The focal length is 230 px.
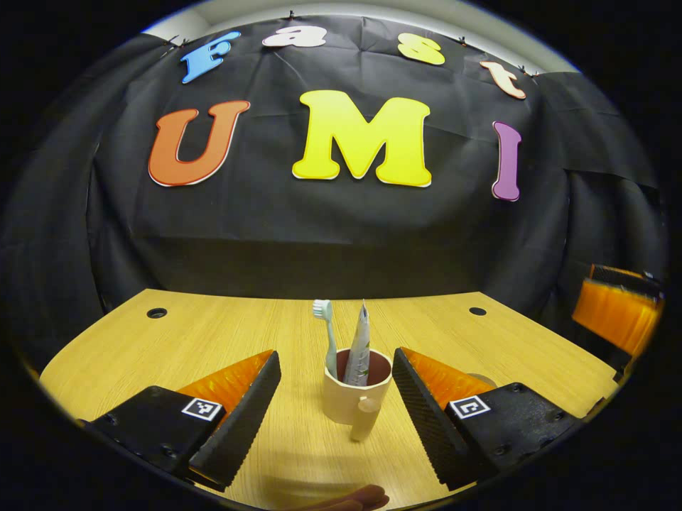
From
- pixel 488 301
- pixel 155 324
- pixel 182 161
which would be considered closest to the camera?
pixel 155 324

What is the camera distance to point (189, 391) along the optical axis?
72 millimetres

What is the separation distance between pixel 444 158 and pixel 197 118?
67.8 cm

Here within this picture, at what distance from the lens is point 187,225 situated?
0.45 meters

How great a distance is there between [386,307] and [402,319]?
0.209 feet

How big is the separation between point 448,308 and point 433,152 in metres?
0.46

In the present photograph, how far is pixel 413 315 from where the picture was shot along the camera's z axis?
0.48 meters

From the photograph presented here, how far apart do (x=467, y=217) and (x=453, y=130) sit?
0.29 metres

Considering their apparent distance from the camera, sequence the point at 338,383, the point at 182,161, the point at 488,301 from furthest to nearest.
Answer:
the point at 488,301
the point at 182,161
the point at 338,383

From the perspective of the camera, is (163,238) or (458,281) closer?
(163,238)

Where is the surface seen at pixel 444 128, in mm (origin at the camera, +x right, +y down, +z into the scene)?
(287, -402, 492)

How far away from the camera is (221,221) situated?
0.47 m

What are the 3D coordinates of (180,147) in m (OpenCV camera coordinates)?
(-0.411, -0.318, 0.410)

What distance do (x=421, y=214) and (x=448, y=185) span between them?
0.12 meters

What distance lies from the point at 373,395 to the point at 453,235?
20.72 inches

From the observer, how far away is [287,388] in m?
0.24

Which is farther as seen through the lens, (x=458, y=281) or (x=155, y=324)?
(x=458, y=281)

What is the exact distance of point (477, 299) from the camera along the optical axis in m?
0.57

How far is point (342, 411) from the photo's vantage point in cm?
18.2

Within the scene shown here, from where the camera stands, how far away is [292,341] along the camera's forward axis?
0.36 meters

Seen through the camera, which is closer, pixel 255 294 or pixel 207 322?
pixel 207 322

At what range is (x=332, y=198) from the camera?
50.8cm

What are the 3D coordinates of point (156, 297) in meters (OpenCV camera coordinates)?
(-0.469, 0.118, 0.428)
